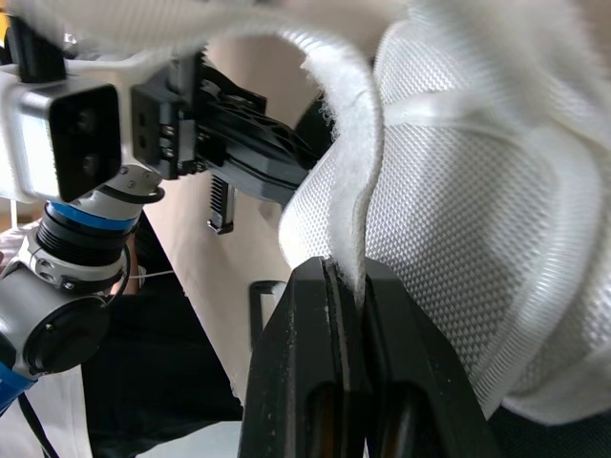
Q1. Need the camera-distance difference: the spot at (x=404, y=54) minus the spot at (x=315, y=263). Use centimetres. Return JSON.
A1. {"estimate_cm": 2.9}

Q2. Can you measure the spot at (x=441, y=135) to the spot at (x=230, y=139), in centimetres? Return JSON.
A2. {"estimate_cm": 8.9}

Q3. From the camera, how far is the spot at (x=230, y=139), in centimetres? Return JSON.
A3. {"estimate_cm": 15.4}

